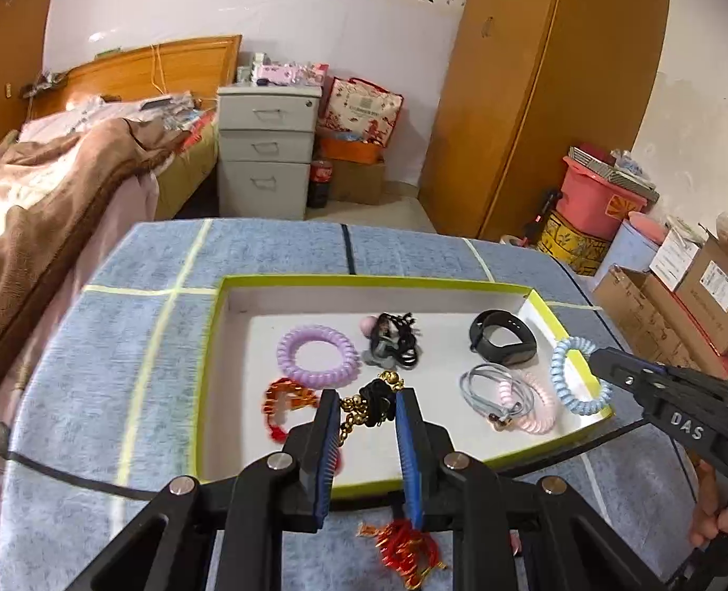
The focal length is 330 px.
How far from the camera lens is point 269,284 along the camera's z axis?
0.23 m

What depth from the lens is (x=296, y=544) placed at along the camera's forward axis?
0.12 meters

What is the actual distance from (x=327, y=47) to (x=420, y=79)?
49.5 centimetres

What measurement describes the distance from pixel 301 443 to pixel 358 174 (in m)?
1.54

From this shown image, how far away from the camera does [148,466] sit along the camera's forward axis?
131 millimetres

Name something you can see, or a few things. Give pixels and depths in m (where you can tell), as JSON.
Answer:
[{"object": "purple spiral tie", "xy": [317, 355]}, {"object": "pink spiral tie", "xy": [532, 401]}, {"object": "black knot", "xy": [371, 404], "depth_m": 0.123}, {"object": "shallow yellow-rimmed tray", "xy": [541, 309], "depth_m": 0.271}]

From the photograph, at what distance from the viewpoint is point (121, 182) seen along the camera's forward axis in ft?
1.67

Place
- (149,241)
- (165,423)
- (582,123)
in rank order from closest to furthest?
(165,423) < (149,241) < (582,123)

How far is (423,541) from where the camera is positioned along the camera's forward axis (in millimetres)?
128

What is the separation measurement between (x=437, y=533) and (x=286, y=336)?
0.16m

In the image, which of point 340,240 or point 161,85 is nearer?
point 340,240

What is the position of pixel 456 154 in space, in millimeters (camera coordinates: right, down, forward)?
(392, -610, 1265)

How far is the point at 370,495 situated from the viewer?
144 millimetres

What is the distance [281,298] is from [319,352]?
51 millimetres

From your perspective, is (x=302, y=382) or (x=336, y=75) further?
(x=336, y=75)

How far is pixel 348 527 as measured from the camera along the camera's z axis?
13.5cm

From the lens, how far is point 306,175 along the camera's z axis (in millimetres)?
1244

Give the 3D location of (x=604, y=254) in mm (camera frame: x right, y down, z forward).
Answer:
(853, -159, 919)
